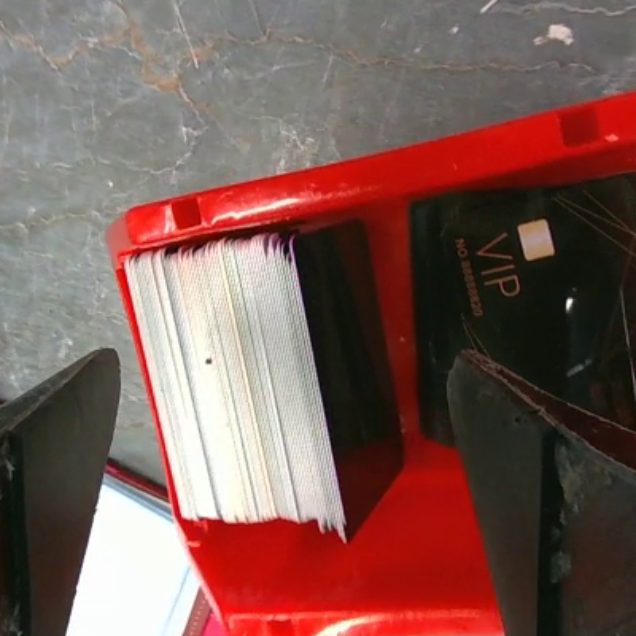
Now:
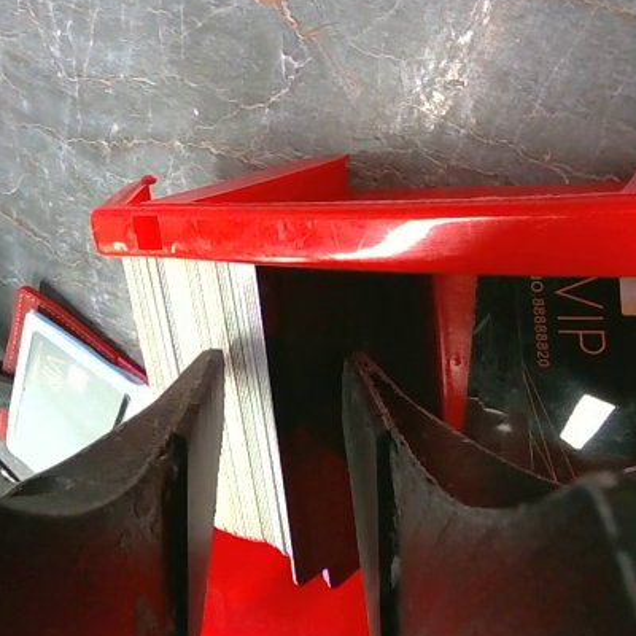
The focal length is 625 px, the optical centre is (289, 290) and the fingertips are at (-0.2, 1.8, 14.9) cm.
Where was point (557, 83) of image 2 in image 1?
[391, 119]
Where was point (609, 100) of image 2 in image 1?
[427, 125]
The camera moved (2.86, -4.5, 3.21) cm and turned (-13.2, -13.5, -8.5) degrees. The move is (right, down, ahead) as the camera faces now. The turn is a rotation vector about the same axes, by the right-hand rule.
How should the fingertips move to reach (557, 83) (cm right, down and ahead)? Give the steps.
Match in image 1: (391, 119)
Lens distortion: small
Without the rotation = (391, 119) rotated by (13.2, 13.5, 8.5) degrees = (612, -38)
Parallax in y = -38 − 83 = -121 px
Pixels from centre = -38 − 290 = -328 px
Depth = (focal length × move down − pixels from centre × move ahead) / parallax = (625 × (-4.5) − (-328) × 3.21) / (-121) = (-2812.5 − (-1052.88)) / (-121) = -1759.62 / (-121) = 14.5 cm
Right of the camera = (x − centre x) × depth / focal length = (557 − 289) × 14.5 / 625 = 6.2 cm
Down from the camera = (y − centre y) × depth / focal length = (83 − 290) × 14.5 / 625 = -4.8 cm
Offset = (right, down, depth) − fingertips = (6.2, -4.8, 14.5) − (-0.2, 1.8, 14.9) = (6.4, -6.6, -0.4) cm
Between the fingers? no
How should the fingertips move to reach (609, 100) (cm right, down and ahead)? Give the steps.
Match in image 1: (427, 125)
Lens distortion: small
Without the rotation = (427, 125) rotated by (13.2, 13.5, 8.5) degrees = (656, -28)
Parallax in y = -28 − 100 = -128 px
Pixels from centre = -28 − 290 = -318 px
Depth = (focal length × move down − pixels from centre × move ahead) / parallax = (625 × (-4.5) − (-318) × 3.21) / (-128) = (-2812.5 − (-1020.78)) / (-128) = -1791.72 / (-128) = 14.0 cm
Right of the camera = (x − centre x) × depth / focal length = (609 − 289) × 14.0 / 625 = 7.2 cm
Down from the camera = (y − centre y) × depth / focal length = (100 − 290) × 14.0 / 625 = -4.3 cm
Offset = (right, down, depth) − fingertips = (7.2, -4.3, 14.0) − (-0.2, 1.8, 14.9) = (7.4, -6.1, -0.9) cm
Between the fingers? no
